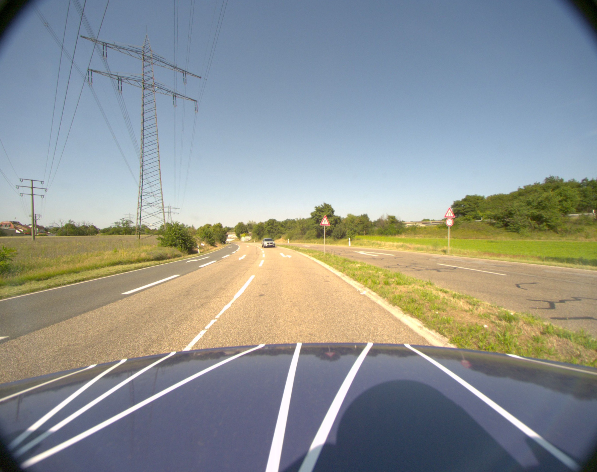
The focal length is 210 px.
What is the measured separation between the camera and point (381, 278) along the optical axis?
697cm

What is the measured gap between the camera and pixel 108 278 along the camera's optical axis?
32.8 ft

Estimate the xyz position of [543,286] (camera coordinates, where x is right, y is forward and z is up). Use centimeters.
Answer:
(715, 615, -141)

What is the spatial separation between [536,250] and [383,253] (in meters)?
14.4

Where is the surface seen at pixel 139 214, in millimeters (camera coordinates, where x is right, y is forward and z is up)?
(-40894, 53383, 5926)

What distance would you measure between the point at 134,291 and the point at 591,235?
2260 inches

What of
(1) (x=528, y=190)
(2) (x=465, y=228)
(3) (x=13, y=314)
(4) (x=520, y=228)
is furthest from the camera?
(1) (x=528, y=190)

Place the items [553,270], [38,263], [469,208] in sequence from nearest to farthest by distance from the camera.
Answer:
[553,270] → [38,263] → [469,208]

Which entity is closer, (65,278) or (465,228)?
(65,278)

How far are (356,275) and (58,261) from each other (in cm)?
2089

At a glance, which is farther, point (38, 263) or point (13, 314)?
point (38, 263)

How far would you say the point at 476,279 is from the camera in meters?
7.26

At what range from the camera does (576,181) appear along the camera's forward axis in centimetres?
6439

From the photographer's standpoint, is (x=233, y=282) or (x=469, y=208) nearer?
(x=233, y=282)

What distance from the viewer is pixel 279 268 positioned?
37.4 feet

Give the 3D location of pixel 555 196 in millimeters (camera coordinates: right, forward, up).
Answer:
(47743, 39100, 7761)

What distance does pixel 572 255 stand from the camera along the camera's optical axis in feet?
51.4

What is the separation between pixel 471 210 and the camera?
78.6 m

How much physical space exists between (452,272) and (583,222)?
5165cm

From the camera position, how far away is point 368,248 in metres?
24.2

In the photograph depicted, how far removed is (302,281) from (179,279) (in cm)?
547

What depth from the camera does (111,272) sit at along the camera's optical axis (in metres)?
11.1

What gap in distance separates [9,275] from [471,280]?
19.4 m
